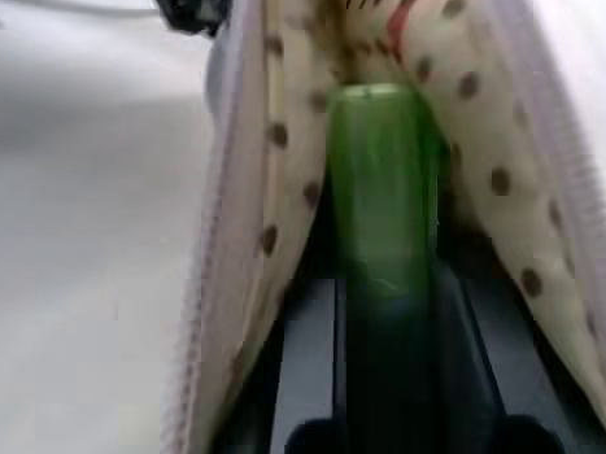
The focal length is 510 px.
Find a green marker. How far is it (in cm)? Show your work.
Pixel: (383, 244)
Endpoints: (385, 83), (385, 300)
Size in pixels = 300 - 83 = 217 px
True size ≈ 3.1 cm
Depth = focal length · true size / size in pixels = 510 · 3.1 / 217 = 7.3 cm
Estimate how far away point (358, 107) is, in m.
0.07
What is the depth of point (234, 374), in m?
0.06
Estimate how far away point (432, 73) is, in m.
0.07
